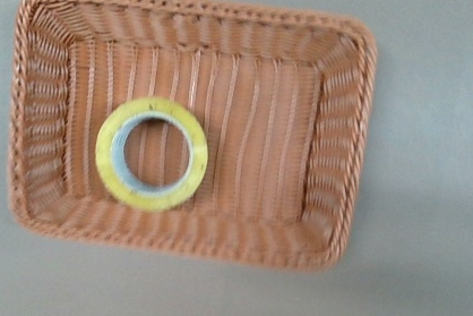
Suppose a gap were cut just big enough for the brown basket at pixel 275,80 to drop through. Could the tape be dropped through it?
yes
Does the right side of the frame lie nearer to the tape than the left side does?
no
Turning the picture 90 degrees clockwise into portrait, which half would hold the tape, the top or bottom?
top
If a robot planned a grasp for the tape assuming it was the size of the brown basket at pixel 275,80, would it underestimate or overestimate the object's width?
overestimate
